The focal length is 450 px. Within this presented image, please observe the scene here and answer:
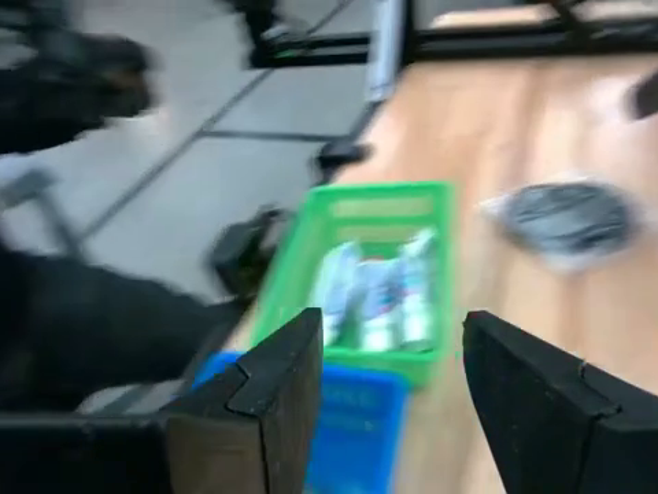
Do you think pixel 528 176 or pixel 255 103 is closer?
pixel 528 176

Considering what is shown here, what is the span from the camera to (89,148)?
2.665 meters

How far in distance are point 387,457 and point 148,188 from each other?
2213 mm

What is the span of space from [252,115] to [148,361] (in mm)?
1995

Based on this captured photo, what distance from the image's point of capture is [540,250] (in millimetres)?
324

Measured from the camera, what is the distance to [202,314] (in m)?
0.781

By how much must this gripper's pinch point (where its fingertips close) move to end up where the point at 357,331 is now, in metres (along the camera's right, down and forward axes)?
(0.005, 0.039, 0.196)

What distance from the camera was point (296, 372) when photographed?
0.074 metres

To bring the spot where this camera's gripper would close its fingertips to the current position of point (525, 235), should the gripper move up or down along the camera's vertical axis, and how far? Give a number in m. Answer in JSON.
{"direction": "up", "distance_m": 0.028}

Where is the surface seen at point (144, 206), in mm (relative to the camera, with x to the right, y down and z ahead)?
(-850, -187, 2074)

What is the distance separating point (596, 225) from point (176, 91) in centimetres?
312.9

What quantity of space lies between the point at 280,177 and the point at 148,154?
0.921 m

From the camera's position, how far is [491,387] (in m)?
0.085

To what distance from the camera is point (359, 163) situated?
0.461 m

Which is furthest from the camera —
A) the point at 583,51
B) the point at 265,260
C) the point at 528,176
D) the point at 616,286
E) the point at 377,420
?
the point at 583,51

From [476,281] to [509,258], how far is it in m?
0.033

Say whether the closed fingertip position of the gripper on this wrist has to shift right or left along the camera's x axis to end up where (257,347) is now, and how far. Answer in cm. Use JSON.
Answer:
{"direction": "left", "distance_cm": 2.8}

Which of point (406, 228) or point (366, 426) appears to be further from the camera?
point (406, 228)

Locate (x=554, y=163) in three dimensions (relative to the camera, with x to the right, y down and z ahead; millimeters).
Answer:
(204, -75, 389)

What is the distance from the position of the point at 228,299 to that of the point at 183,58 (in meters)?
3.582

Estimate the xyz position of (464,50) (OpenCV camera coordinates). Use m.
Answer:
(0.177, -0.257, 0.568)

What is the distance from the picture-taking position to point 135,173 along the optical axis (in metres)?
2.331

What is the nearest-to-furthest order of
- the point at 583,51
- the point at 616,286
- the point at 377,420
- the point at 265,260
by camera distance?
1. the point at 377,420
2. the point at 616,286
3. the point at 265,260
4. the point at 583,51

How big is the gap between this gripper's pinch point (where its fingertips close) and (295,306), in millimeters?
197

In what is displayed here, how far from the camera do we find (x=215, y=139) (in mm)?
2390

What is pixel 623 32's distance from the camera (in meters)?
0.489
